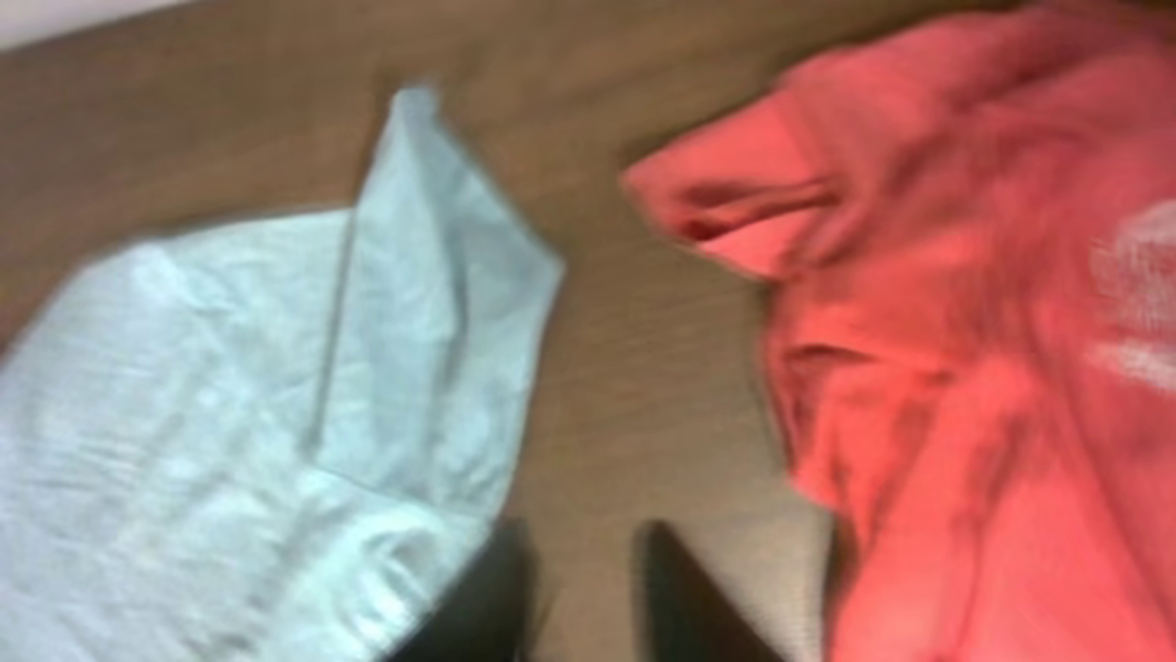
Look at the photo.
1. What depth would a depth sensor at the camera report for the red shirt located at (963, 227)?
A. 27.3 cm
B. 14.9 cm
A
